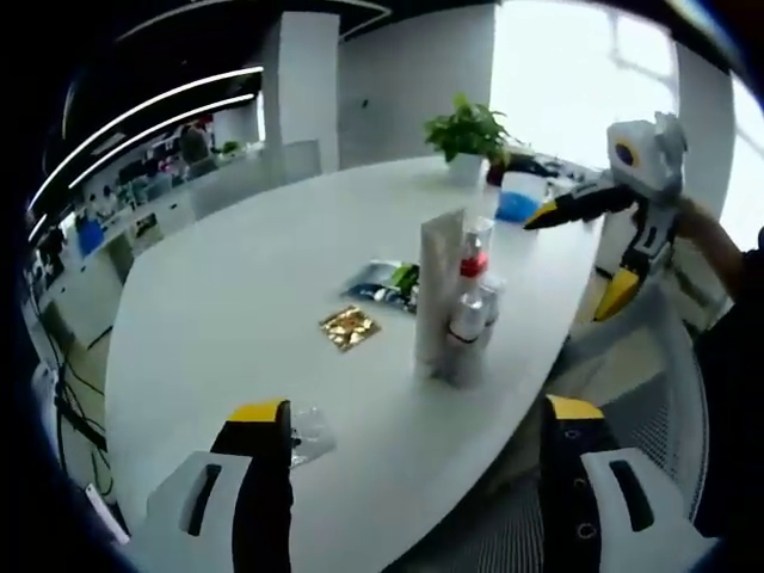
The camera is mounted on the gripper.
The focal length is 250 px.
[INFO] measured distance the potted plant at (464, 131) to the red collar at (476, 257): 33.8in.
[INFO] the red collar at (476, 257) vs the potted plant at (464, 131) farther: The potted plant.
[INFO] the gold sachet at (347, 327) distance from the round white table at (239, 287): 9.9in.
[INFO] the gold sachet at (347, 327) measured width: 2.5in.
